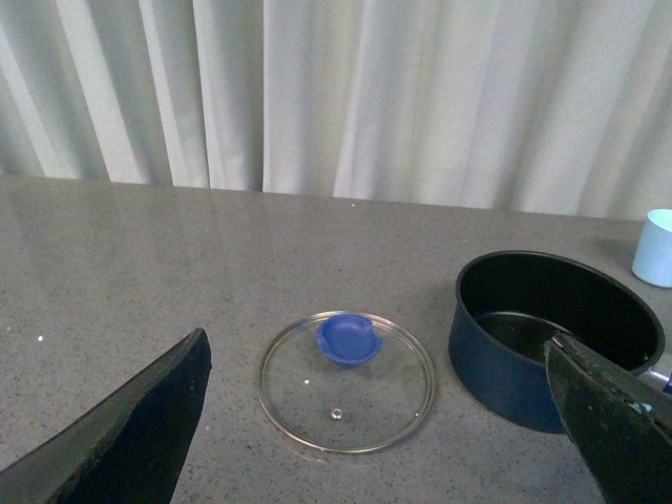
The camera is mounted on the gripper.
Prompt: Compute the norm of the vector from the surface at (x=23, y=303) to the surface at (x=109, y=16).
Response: 44.8 centimeters

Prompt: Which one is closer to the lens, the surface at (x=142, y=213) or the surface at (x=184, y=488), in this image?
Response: the surface at (x=184, y=488)

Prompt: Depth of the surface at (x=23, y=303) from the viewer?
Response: 48.9 centimeters

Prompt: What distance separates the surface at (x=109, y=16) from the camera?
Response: 63.3 centimeters

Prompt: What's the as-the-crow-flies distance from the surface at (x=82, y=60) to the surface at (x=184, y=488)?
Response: 66.5 centimeters

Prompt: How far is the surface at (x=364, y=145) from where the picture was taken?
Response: 68.7 centimeters

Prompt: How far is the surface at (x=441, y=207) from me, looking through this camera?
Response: 72.9 centimeters

